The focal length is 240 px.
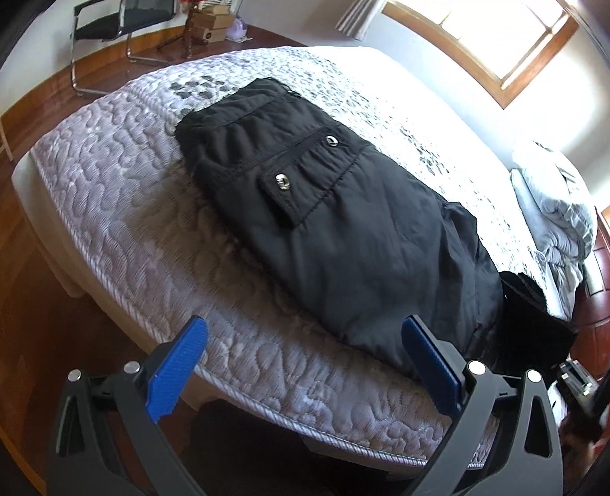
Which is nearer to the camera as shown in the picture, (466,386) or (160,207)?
(466,386)

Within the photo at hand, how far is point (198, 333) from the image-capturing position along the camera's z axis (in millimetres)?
96

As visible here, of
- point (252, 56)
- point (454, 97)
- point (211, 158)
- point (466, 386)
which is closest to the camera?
point (466, 386)

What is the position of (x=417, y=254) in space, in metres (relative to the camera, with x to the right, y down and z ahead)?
(0.114, 0.006, 0.223)

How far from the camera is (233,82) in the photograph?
325 millimetres

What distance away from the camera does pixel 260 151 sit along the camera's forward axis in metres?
0.172

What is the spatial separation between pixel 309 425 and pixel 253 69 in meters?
0.579

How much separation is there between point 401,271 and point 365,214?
63 millimetres

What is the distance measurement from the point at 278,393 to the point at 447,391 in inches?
6.00

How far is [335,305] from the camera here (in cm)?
17.5

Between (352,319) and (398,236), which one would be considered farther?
(398,236)

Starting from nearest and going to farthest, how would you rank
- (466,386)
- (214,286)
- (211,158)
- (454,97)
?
(466,386) < (211,158) < (214,286) < (454,97)

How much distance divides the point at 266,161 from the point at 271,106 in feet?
0.272

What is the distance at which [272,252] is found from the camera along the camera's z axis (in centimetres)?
16.0

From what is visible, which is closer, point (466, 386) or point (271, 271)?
point (466, 386)

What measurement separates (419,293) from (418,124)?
2.116 ft

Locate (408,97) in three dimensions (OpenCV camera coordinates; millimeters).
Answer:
(418, -612, 759)

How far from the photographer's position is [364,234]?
0.195m

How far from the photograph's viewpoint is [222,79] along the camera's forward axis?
1.041 feet

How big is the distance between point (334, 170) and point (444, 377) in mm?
181

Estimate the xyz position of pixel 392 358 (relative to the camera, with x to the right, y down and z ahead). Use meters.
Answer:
(0.078, 0.098, 0.187)

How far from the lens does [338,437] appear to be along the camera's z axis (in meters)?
0.175

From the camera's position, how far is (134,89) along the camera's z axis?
23.2cm
